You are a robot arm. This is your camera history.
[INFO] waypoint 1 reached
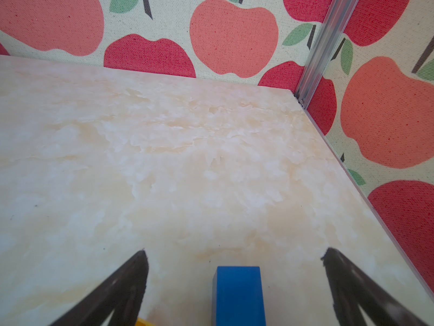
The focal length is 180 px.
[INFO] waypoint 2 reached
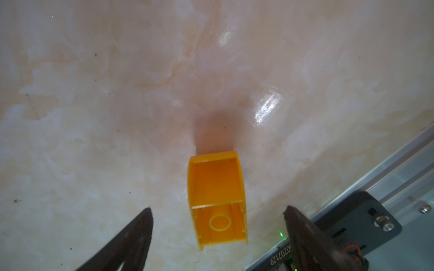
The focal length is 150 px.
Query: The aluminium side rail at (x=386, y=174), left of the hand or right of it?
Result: right
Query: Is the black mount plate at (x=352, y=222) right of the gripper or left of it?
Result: right
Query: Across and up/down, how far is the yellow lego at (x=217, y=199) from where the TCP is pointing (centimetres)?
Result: right: 0.0cm, up: 1.7cm
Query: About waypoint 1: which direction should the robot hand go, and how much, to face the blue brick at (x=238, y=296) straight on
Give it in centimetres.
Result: right: 0.2cm, down: 4.5cm
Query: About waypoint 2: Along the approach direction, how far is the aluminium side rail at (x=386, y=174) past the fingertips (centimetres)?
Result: roughly 4.4cm
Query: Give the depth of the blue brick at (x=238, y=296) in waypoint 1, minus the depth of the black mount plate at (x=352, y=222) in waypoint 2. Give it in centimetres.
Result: -2.5cm
